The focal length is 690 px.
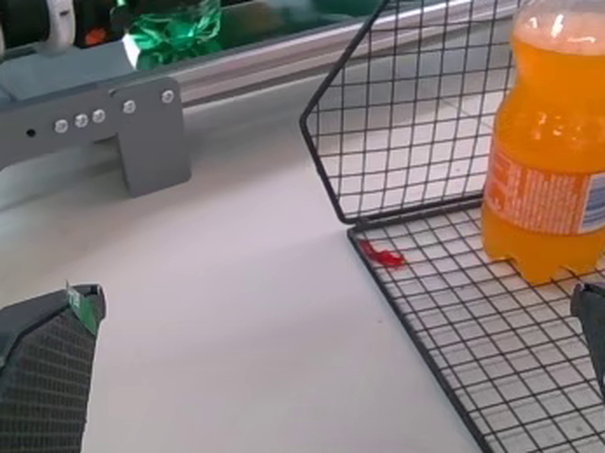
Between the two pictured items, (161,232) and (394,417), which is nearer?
(394,417)

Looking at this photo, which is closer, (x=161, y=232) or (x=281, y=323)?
(x=281, y=323)

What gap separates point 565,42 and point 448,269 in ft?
0.396

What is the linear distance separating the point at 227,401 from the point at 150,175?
18.6 cm

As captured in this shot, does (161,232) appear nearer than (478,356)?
No

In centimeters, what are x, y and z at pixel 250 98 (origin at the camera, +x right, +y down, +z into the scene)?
(-4.0, -9.8, 53.1)

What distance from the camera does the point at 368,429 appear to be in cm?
26.3

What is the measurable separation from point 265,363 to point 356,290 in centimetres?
6.4

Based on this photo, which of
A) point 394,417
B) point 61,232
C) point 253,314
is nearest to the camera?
point 394,417

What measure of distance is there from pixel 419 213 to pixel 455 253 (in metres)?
0.038

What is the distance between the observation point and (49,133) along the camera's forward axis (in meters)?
0.375

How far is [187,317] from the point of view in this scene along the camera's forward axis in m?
0.324

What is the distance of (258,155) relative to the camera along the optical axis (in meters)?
0.460

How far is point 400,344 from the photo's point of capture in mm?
303

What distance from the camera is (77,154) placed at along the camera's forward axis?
1.552ft

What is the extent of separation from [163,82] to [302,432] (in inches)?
9.01

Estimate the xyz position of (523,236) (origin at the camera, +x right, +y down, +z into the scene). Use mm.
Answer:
(103, 5, 321)

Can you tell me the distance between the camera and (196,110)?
1.705 ft

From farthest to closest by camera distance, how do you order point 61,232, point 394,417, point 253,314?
point 61,232, point 253,314, point 394,417

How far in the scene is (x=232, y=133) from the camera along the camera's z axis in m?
0.488

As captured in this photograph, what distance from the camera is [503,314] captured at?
0.315 meters

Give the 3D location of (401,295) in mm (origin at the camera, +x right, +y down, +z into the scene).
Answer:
(48, 33, 331)
